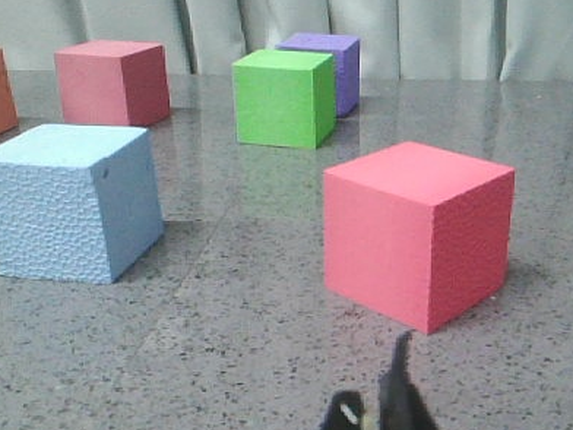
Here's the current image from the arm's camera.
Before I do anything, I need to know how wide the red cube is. Approximately 85 millimetres.
